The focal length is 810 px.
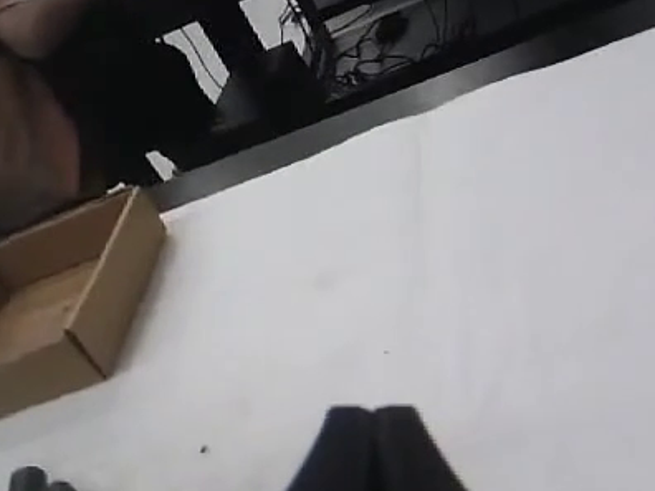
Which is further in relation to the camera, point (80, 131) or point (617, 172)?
point (80, 131)

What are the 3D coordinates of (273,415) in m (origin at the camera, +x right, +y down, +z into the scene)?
(-0.025, 0.081, 0.386)

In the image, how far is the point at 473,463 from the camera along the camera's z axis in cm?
30.8

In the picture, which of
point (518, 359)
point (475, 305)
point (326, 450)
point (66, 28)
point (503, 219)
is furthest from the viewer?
point (66, 28)

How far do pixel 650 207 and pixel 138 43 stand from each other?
1.228 metres

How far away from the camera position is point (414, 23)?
8.977 ft

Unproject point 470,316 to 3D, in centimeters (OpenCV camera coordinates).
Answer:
(6.7, 3.3, 37.2)

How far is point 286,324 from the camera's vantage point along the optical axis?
1.437 feet

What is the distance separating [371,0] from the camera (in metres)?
3.123

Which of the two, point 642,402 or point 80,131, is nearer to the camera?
point 642,402

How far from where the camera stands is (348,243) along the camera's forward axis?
47.2cm

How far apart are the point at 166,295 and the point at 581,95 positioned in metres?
0.289

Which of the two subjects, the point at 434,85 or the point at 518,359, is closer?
the point at 518,359

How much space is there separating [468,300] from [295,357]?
0.309 feet

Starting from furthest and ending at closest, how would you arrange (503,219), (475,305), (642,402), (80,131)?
(80,131), (503,219), (475,305), (642,402)

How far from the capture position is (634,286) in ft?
1.109

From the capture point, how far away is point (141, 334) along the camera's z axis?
0.504 m

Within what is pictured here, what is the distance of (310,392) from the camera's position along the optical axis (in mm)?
386

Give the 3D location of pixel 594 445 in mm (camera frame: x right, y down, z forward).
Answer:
(96, 72, 288)

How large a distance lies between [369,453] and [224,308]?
1.278ft

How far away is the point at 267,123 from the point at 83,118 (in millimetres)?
434

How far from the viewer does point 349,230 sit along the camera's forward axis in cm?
48.2

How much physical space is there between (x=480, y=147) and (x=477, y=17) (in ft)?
6.785
